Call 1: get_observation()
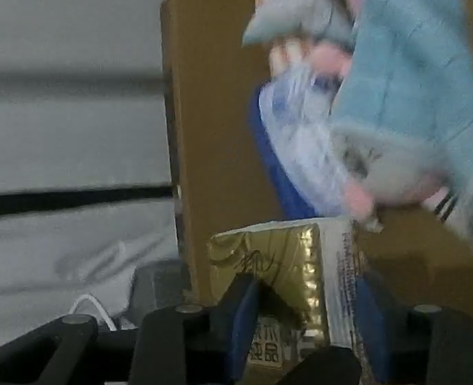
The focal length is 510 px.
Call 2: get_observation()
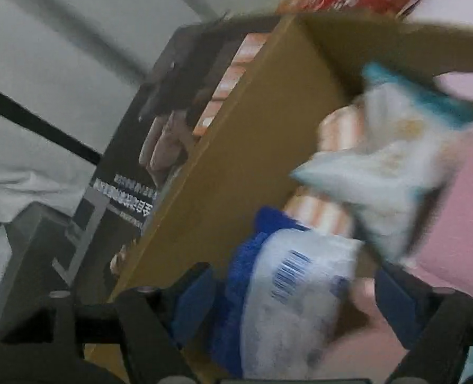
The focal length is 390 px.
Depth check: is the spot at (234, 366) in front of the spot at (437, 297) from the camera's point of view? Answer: no
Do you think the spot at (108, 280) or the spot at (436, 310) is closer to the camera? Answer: It's the spot at (436, 310).
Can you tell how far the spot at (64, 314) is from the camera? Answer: The depth is 7.9 centimeters.
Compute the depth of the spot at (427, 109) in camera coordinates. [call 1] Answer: About 24.8 centimeters.
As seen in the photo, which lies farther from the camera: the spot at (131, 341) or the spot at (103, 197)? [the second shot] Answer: The spot at (103, 197) sits farther back.
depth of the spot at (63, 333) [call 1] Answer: Looks like 8.7 centimeters.
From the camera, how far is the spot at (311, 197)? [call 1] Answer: It's 37.0 centimeters away.
